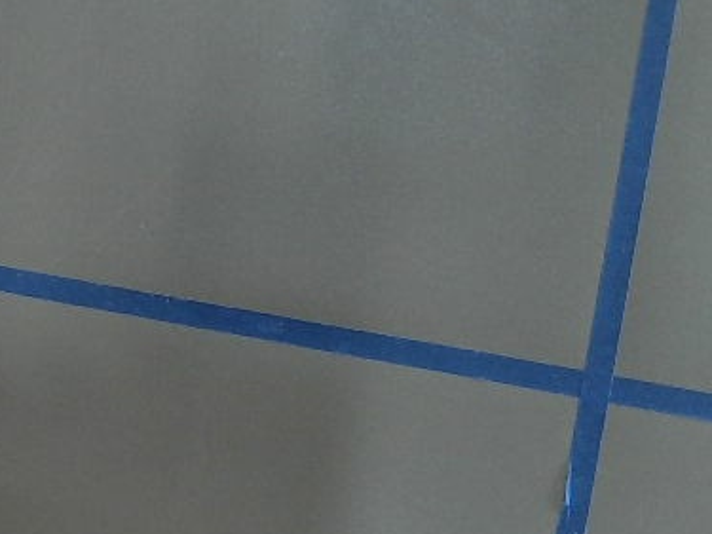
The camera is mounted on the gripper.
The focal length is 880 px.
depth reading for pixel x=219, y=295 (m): 0.334
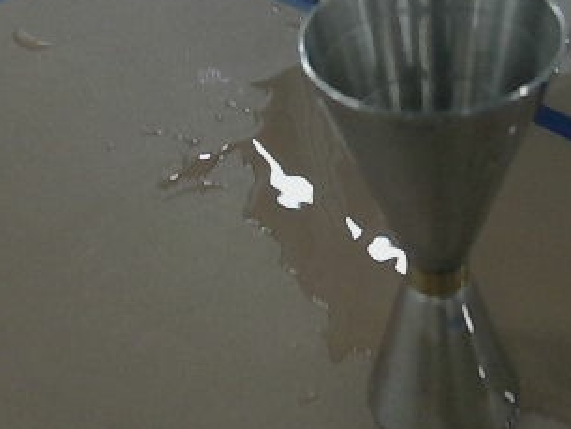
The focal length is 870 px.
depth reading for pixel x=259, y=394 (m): 0.250
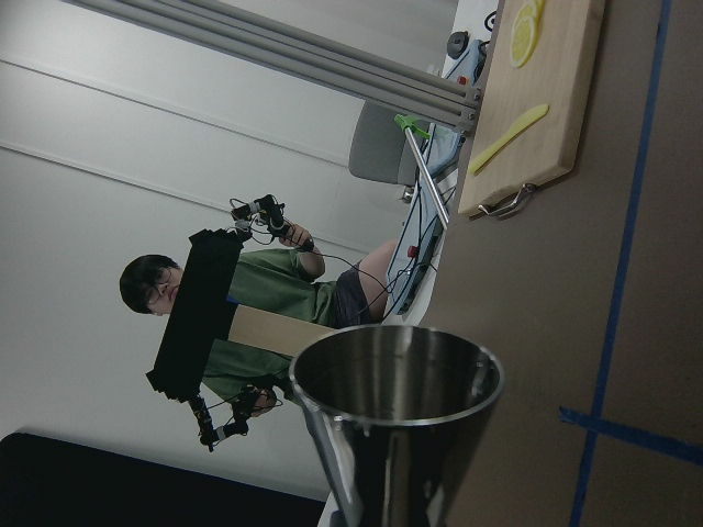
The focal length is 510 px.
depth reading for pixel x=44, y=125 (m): 2.502
